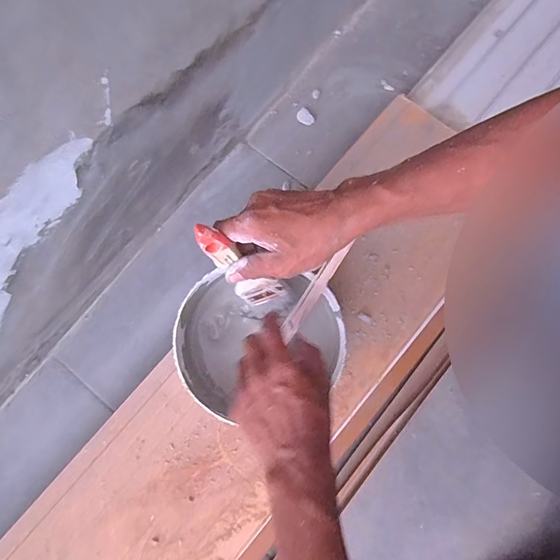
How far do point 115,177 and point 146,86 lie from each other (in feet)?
0.35

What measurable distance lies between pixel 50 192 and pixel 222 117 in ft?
0.82

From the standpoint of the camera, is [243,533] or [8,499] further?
[8,499]

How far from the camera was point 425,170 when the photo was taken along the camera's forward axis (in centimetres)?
31.1

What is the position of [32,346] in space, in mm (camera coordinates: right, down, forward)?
(-323, 87, 541)

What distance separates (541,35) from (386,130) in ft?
0.94

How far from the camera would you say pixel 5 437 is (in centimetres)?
53.5

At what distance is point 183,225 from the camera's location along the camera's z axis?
1.885 ft

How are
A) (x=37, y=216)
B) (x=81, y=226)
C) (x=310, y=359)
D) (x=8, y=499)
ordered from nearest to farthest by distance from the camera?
(x=310, y=359)
(x=37, y=216)
(x=81, y=226)
(x=8, y=499)

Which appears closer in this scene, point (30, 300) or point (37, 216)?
point (37, 216)

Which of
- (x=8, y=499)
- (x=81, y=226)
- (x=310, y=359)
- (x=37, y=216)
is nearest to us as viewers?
(x=310, y=359)

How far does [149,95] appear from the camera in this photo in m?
0.41

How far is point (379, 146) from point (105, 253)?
1.249 ft

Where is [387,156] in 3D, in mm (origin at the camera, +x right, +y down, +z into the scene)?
(140, -161, 537)

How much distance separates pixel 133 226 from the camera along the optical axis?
544 mm

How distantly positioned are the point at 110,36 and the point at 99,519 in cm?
49.1

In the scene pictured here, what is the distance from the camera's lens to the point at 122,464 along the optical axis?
1.573ft

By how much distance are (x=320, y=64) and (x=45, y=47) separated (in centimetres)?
43.6

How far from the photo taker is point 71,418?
0.54 m

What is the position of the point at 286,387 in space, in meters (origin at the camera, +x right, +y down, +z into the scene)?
(0.005, 0.085, 0.327)

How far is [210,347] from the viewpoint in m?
0.49

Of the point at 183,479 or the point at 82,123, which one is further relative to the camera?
the point at 183,479

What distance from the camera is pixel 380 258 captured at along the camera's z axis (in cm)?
52.3
